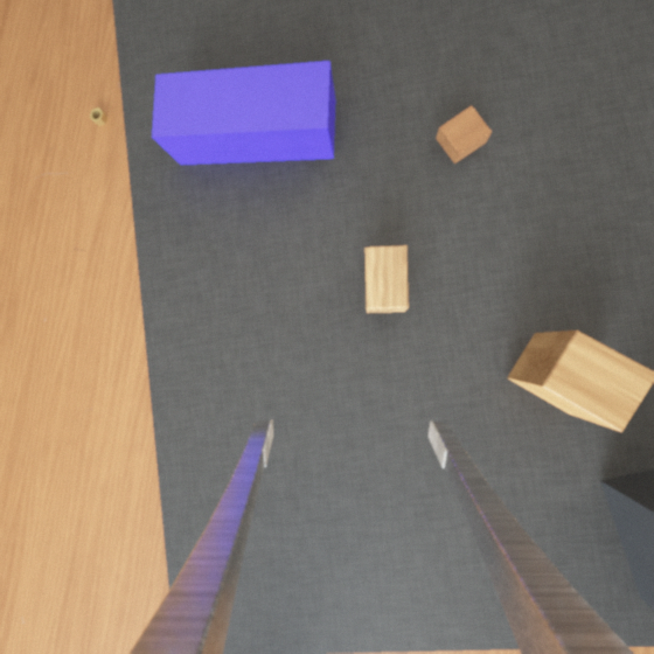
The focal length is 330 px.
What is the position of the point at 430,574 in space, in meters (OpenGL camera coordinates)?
(0.062, -0.149, -0.197)

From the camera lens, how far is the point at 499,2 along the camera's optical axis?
0.690ft

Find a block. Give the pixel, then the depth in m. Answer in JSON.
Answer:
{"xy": [463, 134], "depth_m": 0.198}

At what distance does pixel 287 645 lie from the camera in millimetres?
206

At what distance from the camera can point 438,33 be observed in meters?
0.214

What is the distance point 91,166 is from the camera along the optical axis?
0.245 metres

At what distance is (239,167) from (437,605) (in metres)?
0.307

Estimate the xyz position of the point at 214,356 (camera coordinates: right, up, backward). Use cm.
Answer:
(-7.7, -2.0, -22.3)

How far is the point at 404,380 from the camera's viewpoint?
20.5 cm

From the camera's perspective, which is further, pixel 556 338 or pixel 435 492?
pixel 435 492

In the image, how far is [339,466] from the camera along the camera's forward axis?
0.681 ft

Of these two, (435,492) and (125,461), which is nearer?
(435,492)

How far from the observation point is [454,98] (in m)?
0.211

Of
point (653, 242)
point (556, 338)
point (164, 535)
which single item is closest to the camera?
point (556, 338)

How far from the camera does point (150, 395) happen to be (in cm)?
22.9

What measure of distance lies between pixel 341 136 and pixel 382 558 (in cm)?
27.3

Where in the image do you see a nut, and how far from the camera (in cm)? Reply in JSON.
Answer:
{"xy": [97, 115], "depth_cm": 24.5}

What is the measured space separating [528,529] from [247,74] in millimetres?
318

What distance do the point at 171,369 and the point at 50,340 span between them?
10.0 centimetres
